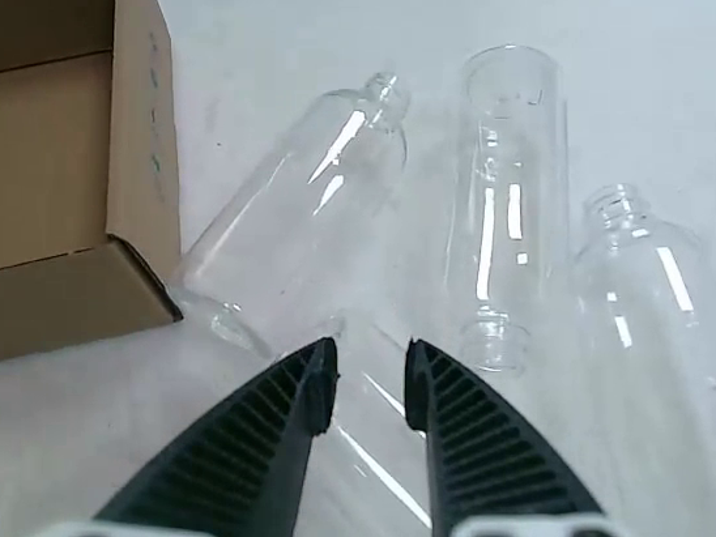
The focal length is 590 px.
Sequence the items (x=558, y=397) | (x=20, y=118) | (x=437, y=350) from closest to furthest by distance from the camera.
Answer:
(x=437, y=350), (x=558, y=397), (x=20, y=118)

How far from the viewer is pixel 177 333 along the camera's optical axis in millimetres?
210

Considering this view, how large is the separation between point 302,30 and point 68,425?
8.15 inches

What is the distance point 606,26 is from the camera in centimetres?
28.5

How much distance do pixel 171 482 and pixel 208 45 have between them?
0.248 metres

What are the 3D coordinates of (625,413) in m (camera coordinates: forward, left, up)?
(0.187, -0.085, -0.046)

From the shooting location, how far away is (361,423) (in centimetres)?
18.9

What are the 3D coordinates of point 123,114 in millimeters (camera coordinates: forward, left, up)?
(195, 76, 50)

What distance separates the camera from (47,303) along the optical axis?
0.182 metres

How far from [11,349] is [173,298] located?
0.055 metres

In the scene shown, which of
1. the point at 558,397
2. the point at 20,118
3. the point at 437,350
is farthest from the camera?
the point at 20,118

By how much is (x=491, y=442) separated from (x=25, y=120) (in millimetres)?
255

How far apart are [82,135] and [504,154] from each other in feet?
0.593

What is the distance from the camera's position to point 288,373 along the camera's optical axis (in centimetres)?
12.7

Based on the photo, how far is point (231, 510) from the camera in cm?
8.6

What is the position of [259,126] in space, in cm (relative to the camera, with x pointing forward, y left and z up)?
(26.0, 4.3, 6.2)

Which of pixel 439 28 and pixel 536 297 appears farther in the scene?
pixel 439 28

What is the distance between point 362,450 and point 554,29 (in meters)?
0.221

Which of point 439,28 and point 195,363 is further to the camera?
point 439,28

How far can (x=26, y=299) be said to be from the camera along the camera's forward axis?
0.177m

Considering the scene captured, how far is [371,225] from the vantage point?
0.755ft

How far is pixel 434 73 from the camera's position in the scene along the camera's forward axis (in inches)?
10.78

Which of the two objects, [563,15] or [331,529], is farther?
[563,15]
